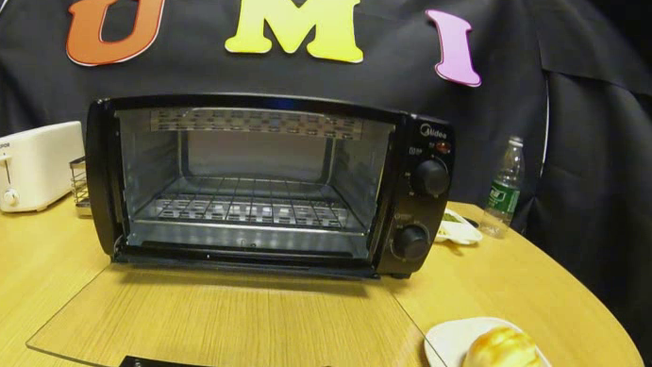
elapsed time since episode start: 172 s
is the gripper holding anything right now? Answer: Nothing visible in the gripper.
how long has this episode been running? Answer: It's been running for 172 s.
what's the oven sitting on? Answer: A light wooden table.
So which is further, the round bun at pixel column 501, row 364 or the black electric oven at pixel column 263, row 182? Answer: The black electric oven.
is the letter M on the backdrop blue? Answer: No, it's yellow.
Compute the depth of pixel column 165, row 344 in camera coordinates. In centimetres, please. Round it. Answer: 17 cm.
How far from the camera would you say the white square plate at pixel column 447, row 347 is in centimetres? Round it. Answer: 22 cm.
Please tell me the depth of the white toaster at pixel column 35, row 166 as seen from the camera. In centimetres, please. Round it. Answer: 33 cm.
